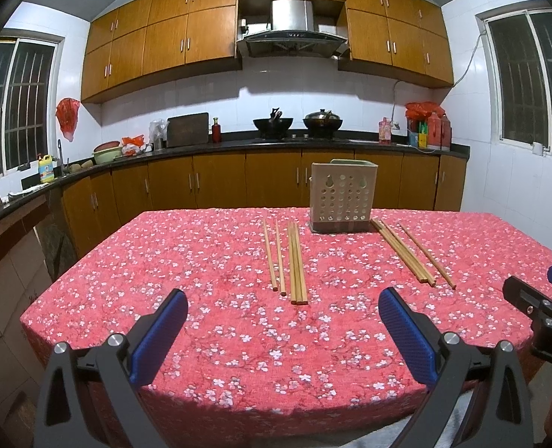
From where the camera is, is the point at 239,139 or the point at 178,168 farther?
the point at 239,139

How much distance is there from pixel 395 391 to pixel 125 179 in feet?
6.37

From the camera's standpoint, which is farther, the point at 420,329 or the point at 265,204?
the point at 265,204

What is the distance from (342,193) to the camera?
1.425 ft

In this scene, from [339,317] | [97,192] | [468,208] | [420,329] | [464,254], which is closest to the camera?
[420,329]

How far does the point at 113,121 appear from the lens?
6.005 ft

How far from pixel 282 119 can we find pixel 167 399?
1.70 meters

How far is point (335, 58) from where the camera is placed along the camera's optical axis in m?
1.69

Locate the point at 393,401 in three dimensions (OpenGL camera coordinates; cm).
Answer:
(10.2, -15.7, -13.8)

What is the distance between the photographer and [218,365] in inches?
7.38

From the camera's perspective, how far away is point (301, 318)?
0.25 m

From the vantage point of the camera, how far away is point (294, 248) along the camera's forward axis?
0.40 metres

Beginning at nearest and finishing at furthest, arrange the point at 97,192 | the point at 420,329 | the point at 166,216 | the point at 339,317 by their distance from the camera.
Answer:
the point at 420,329 < the point at 339,317 < the point at 166,216 < the point at 97,192

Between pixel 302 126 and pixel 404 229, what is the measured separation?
1.72m

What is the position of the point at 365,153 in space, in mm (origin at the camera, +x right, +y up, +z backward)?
(632, 501, -1494)

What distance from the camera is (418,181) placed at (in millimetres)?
1563

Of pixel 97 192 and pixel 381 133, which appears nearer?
pixel 97 192

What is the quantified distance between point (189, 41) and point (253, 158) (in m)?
1.17

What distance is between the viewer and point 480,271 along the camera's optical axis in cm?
28.6

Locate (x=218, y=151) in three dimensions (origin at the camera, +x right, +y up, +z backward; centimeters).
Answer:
(-39.3, 48.9, -147.3)

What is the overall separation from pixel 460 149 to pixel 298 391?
233.5 centimetres

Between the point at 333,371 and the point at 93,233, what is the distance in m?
1.77

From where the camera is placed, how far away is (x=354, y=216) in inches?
18.04
